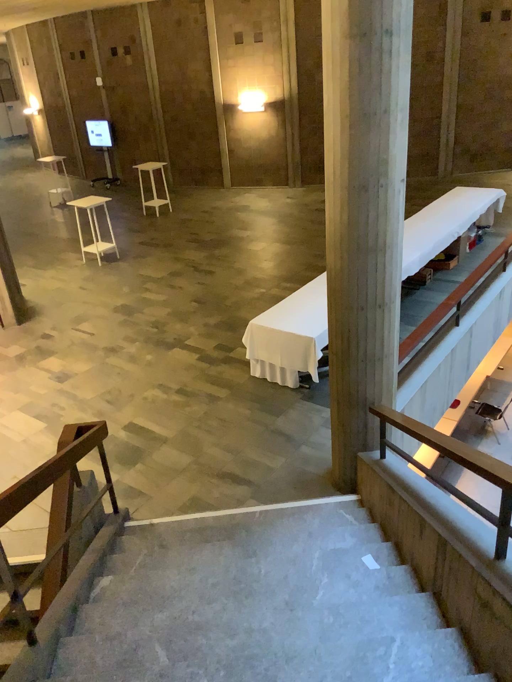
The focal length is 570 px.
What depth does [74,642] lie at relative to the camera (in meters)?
2.89

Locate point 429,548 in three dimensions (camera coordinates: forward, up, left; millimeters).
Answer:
(2908, -1102, -892)

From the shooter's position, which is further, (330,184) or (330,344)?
(330,344)

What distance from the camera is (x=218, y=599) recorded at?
316 cm

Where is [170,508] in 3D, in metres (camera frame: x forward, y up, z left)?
(4.74, -1.46, 0.70)

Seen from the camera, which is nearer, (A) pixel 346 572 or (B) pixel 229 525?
(A) pixel 346 572

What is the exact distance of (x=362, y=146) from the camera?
11.7 ft

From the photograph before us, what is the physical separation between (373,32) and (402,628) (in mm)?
3180

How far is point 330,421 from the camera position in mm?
4598

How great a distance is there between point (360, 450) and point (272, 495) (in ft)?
2.94

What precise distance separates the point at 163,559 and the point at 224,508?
0.98 m

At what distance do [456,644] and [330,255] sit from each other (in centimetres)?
240

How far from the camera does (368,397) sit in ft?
14.3

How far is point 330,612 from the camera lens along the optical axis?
9.40 ft

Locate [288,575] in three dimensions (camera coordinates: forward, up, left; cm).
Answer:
(333, -142, -19)

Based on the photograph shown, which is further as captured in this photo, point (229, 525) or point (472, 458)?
point (229, 525)

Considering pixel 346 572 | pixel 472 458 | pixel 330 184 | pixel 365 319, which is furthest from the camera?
pixel 365 319

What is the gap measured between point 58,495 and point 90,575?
547mm

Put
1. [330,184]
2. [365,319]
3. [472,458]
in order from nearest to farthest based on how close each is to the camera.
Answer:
[472,458] → [330,184] → [365,319]

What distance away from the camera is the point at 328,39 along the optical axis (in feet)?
10.7

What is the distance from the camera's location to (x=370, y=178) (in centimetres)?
363

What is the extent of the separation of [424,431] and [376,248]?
51.9 inches

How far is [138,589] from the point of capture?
3416mm
